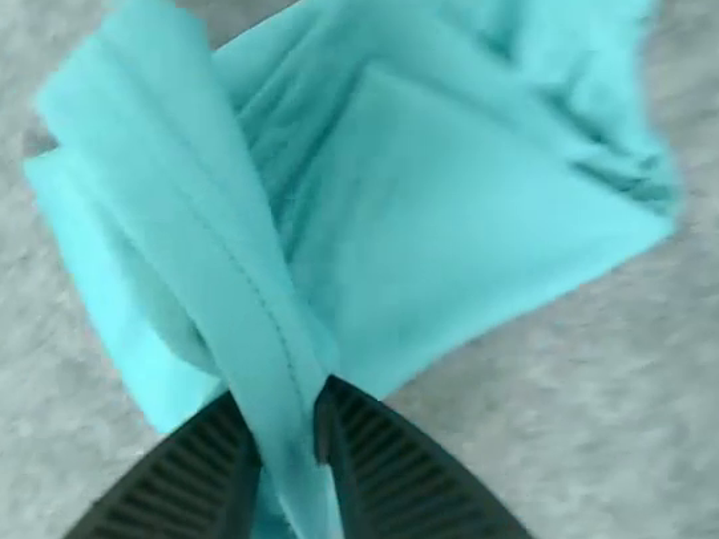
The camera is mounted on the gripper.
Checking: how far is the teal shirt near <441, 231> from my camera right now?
17.9 cm.
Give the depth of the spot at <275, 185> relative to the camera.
17.7 cm.
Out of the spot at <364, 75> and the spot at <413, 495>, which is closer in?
The spot at <413, 495>.
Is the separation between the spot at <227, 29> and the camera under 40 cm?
Yes.
